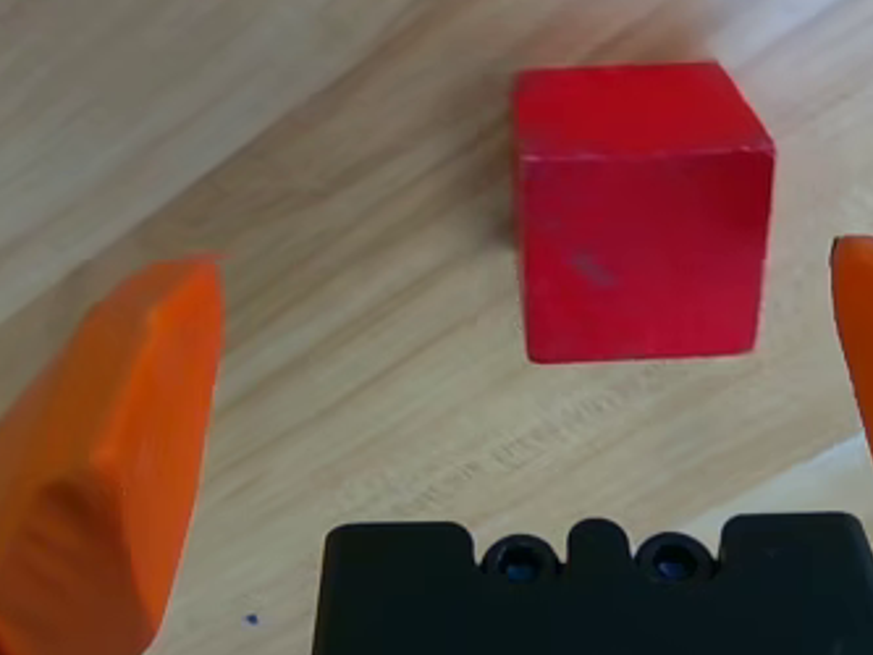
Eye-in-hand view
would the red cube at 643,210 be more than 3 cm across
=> yes
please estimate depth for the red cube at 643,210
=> The camera is 166 mm from the red cube at 643,210.
